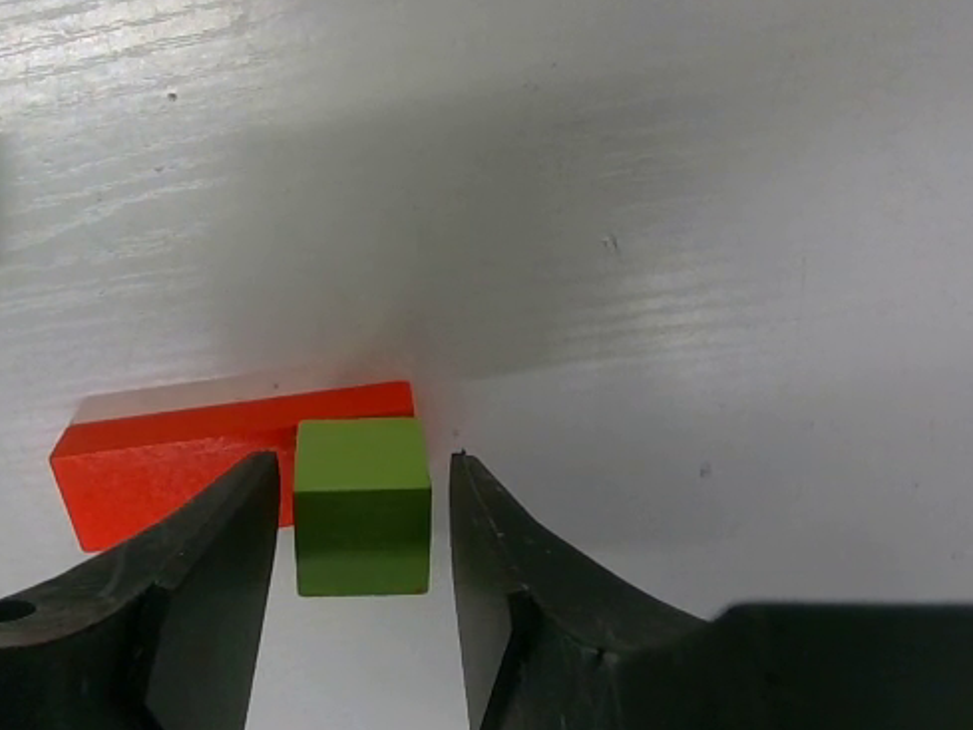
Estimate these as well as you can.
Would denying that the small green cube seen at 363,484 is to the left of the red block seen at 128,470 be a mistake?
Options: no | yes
no
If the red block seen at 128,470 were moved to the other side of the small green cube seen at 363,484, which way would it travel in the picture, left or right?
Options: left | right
right
